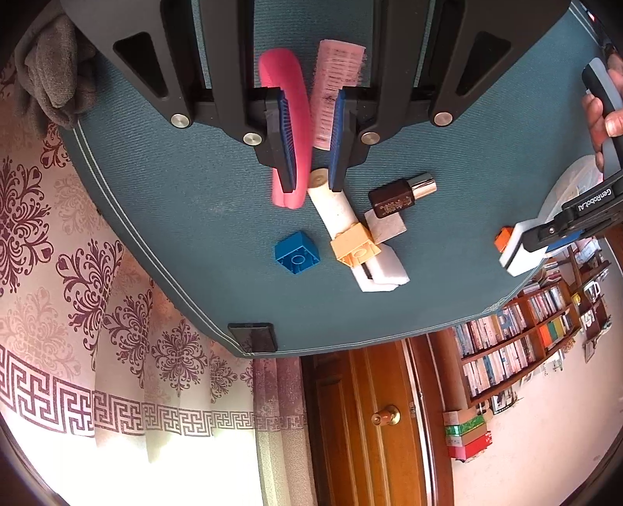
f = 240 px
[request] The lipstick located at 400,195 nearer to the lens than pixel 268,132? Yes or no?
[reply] No.
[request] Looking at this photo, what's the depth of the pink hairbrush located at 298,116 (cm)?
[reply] Somewhere near 11.6 cm.
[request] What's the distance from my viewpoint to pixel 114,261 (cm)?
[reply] I'd estimate 19.3 cm.
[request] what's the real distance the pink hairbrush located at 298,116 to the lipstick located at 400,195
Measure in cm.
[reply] approx 10.6 cm
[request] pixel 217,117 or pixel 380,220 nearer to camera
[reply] Pixel 217,117, I think.
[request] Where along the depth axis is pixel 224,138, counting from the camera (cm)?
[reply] About 14.6 cm.
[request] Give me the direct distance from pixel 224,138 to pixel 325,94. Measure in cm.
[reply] Close to 7.6 cm.
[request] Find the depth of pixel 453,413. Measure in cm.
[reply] It's about 88.9 cm away.
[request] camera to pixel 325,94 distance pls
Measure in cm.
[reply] It's 11.5 cm away.
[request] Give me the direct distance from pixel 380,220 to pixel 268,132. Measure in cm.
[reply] I'd say 14.8 cm.
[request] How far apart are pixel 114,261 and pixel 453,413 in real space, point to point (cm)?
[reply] Around 148.3 cm, point to point.
